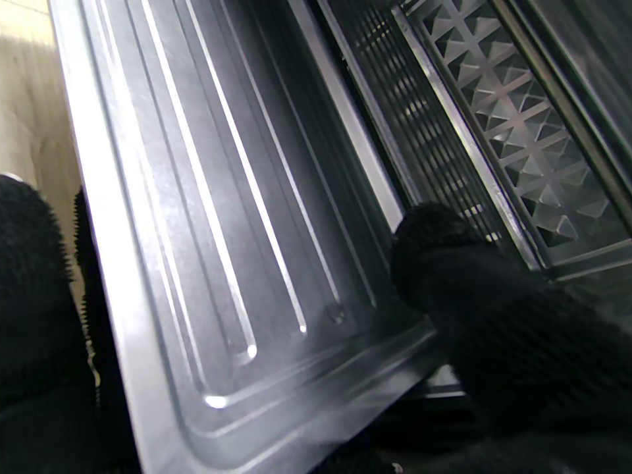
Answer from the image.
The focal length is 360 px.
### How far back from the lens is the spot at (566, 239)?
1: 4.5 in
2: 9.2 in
2

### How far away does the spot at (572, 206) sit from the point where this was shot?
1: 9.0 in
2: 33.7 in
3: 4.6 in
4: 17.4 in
1

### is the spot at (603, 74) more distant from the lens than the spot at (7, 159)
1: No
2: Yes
2

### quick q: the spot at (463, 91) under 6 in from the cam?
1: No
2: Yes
1

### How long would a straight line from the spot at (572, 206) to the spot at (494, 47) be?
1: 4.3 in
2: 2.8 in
1

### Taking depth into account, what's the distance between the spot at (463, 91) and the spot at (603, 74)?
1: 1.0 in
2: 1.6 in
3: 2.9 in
3

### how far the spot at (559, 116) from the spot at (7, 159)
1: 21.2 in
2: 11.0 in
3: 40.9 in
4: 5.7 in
2

